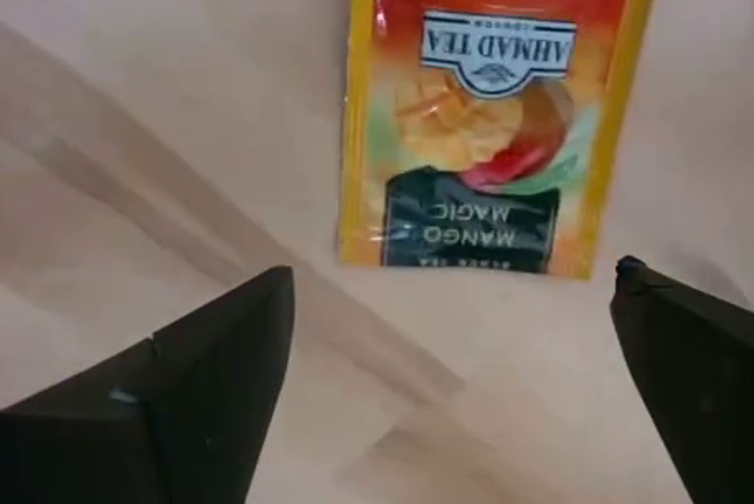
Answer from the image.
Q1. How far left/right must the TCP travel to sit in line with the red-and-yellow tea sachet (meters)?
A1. 0.006 m to the right, roughly.

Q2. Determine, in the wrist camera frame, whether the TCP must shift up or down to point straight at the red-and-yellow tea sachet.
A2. Up in the wrist-cam view.

